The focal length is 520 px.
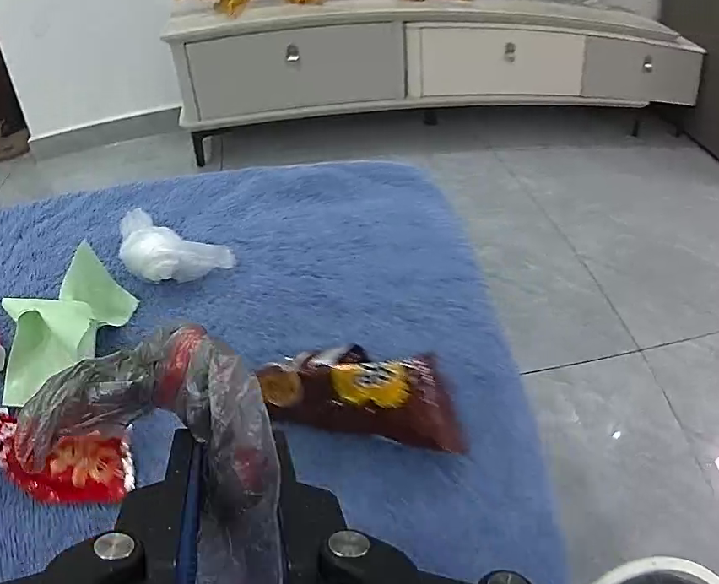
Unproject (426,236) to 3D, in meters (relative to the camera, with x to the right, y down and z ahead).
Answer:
(0.046, -0.037, 0.345)

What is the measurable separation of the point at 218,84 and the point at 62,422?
132.5 cm

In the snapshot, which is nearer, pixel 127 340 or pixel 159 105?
pixel 127 340

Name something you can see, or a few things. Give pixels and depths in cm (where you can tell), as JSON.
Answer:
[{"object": "blue rug", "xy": [363, 251], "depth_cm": 33.3}, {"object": "clear plastic bag", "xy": [228, 488]}]

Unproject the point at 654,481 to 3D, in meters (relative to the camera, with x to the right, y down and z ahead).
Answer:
(0.500, 0.287, 0.706)

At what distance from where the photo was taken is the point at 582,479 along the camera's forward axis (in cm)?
71.5

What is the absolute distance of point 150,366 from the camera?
0.12 m

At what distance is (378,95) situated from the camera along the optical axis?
1397 mm

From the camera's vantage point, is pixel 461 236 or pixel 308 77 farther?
pixel 308 77

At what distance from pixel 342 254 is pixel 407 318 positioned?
0.07 metres

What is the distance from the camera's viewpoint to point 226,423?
0.10m

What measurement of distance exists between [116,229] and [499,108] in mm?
1655

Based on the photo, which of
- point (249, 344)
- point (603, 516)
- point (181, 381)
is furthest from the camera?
point (603, 516)

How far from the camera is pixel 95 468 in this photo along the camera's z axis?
20.4cm

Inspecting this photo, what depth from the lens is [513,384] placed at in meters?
0.26

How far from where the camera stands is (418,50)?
133.1 centimetres

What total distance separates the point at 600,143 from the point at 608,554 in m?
1.36

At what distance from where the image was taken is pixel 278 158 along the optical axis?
1.43 metres
